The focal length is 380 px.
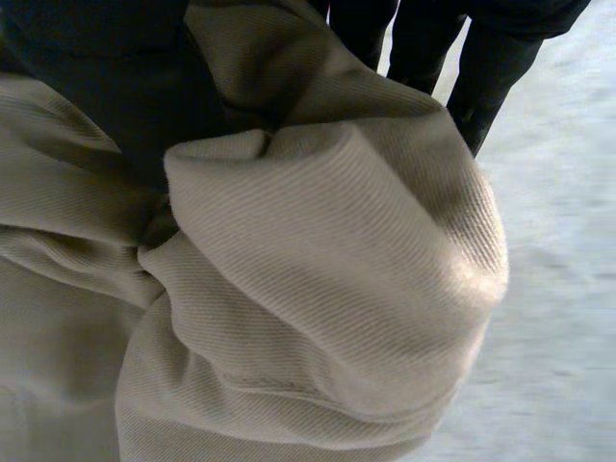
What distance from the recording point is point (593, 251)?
538 millimetres

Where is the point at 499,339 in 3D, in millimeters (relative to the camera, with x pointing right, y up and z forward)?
(268, -154, 519)

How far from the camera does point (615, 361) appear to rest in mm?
486

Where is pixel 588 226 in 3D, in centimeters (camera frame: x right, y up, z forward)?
(41.7, 0.2, 55.2)

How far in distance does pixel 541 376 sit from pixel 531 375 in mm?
12

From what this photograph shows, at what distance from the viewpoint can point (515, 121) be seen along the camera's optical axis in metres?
0.634

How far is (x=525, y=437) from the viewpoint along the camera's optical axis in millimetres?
474

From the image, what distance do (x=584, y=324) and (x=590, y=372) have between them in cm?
6.0

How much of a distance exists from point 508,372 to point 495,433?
8.0 centimetres

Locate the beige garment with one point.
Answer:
(318, 270)

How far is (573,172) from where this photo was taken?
23.02 inches

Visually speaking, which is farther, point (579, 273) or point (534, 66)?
point (534, 66)

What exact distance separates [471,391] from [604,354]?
0.178 metres

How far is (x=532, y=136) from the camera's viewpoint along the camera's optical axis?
61.9 cm

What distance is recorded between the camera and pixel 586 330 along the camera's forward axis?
1.654 ft

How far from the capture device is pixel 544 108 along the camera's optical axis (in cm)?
63.4

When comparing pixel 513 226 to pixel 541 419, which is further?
pixel 513 226
